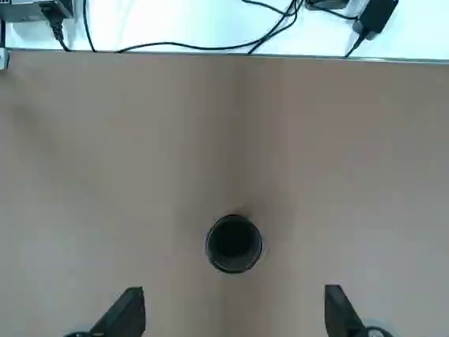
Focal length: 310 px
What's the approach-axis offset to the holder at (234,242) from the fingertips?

Approx. 39.0 cm.

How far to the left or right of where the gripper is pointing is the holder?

2.8 cm left.

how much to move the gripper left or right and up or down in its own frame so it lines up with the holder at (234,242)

2.8 cm left / 10.4 cm down.

